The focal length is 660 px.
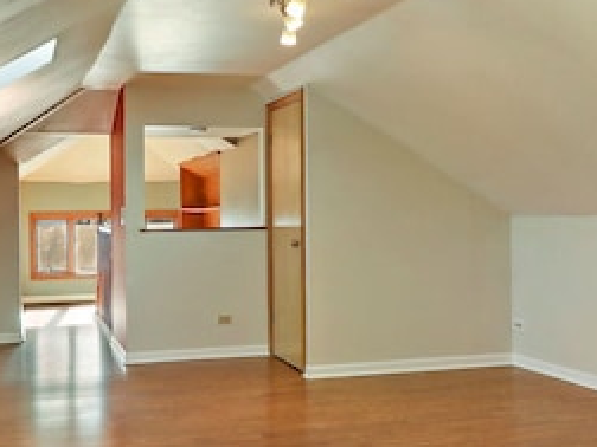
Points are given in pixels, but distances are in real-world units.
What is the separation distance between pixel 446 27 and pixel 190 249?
2768 mm

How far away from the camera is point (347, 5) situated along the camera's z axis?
3.40 meters

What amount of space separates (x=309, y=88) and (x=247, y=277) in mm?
1665

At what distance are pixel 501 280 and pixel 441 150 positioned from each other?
1244 millimetres

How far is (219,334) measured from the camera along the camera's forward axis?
5521 millimetres

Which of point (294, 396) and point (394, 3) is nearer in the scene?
point (394, 3)

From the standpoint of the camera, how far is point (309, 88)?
5.02 metres

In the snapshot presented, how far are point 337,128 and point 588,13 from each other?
233 cm

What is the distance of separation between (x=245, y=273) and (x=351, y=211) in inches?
43.0

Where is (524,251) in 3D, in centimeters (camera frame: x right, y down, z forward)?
(170, 22, 544)

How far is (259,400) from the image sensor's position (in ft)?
14.3

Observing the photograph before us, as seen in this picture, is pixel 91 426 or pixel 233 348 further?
pixel 233 348

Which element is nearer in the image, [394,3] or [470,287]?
[394,3]

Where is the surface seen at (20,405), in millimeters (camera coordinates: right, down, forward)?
(-1820, 1187, 4071)

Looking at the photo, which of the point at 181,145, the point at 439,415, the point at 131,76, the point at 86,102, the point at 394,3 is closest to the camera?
the point at 394,3

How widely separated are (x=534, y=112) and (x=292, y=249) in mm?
2054

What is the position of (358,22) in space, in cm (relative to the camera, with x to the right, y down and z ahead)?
(31, -112, 377)

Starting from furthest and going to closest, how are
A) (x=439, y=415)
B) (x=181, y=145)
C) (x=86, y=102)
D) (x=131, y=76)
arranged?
1. (x=181, y=145)
2. (x=86, y=102)
3. (x=131, y=76)
4. (x=439, y=415)

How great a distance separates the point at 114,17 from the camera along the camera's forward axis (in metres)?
3.26

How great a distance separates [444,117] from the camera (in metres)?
4.54

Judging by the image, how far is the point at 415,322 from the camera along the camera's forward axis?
531 centimetres

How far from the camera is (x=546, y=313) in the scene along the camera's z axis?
5.26 m

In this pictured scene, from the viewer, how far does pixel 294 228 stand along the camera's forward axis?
518 centimetres
